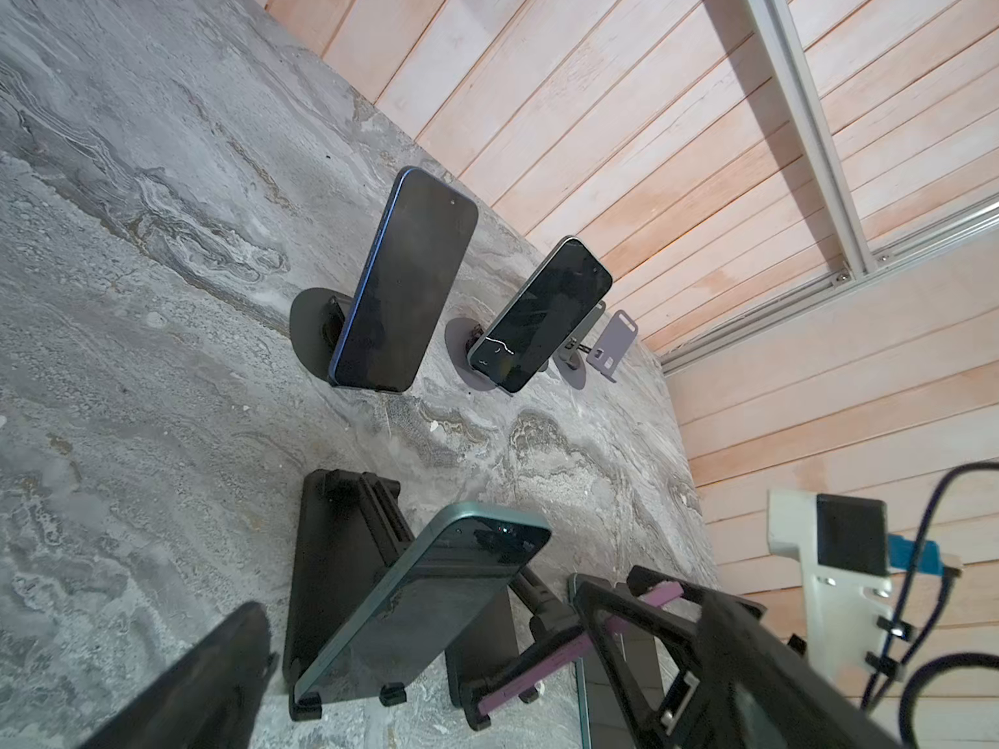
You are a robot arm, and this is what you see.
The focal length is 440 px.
Give me the position of the blue phone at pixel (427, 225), taking the gripper's closed fingertip point as the reference, in centimetres along the camera axes (x right, y down, z forward). -> -3.7, -13.8, 19.2
